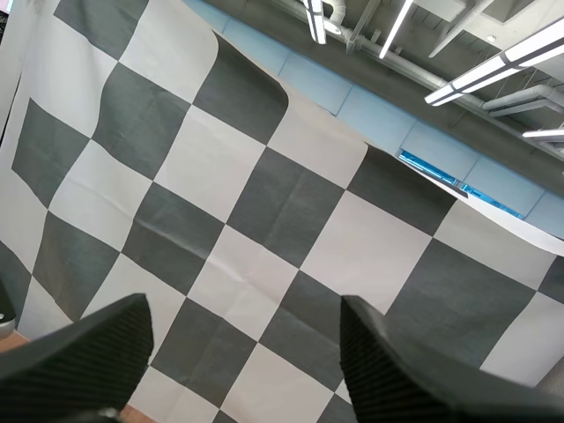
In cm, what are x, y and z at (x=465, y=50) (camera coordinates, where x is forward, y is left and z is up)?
(447.4, -240.3, 217.9)

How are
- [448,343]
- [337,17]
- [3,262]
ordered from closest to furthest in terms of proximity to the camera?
[448,343]
[3,262]
[337,17]

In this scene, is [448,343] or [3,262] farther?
[3,262]

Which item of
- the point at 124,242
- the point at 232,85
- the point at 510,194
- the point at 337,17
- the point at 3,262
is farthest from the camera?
the point at 510,194

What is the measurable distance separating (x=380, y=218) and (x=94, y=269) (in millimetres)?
538

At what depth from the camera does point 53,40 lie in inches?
24.62

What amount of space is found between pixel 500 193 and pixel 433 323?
17.877 ft

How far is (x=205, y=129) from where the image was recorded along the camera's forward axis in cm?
60.6

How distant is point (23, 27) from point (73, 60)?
4.45 inches

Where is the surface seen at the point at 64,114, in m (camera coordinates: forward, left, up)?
(0.639, 0.414, 0.191)

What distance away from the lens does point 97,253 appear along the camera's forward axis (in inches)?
25.62

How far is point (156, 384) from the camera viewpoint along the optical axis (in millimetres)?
643

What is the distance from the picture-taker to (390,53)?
4706mm

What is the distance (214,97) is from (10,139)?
17.54 inches

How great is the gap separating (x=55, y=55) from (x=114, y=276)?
42.7 cm

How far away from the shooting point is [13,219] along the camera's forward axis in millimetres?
697

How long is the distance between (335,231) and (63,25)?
24.29 inches

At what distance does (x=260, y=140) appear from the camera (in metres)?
0.591

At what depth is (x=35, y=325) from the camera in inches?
27.57

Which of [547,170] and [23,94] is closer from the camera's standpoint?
[23,94]

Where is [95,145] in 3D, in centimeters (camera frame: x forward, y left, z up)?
(63.6, 35.4, 13.0)

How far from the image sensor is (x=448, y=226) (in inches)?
20.90

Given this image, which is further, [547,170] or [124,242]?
[547,170]
